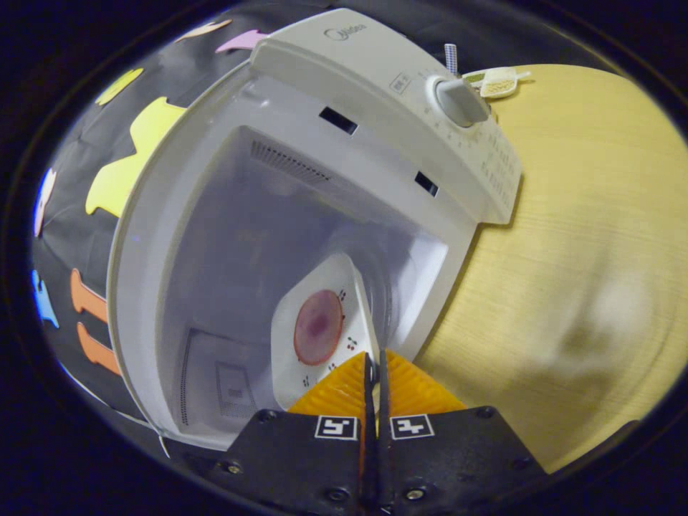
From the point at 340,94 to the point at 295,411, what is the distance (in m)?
0.165

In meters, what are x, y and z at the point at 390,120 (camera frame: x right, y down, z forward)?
(0.023, -0.086, 0.101)

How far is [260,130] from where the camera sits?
9.1cm

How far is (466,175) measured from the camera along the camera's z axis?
0.416 feet

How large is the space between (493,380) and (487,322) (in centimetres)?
6.0

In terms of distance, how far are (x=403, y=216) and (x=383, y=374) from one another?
115mm

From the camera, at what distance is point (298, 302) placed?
0.245m

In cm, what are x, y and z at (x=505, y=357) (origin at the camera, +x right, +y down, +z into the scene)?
(13.0, 9.4, 13.5)

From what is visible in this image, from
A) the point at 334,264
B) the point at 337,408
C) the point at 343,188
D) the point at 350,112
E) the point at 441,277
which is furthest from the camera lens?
the point at 334,264

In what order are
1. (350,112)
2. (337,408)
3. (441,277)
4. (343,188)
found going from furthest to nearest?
(441,277) → (343,188) → (350,112) → (337,408)

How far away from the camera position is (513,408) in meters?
0.103

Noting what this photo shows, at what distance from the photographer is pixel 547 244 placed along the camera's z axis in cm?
13.7

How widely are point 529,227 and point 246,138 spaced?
0.235 metres

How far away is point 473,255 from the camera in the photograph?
0.669 ft

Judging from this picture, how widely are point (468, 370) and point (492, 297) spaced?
8.0 cm

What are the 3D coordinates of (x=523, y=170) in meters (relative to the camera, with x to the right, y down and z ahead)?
(0.188, -0.111, 0.170)

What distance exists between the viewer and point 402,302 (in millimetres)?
194

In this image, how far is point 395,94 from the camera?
0.276 feet

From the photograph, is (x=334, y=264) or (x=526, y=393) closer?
(x=526, y=393)

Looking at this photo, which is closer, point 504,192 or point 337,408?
point 337,408

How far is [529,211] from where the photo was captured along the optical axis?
16.1 cm

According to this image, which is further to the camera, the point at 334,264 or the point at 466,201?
the point at 334,264
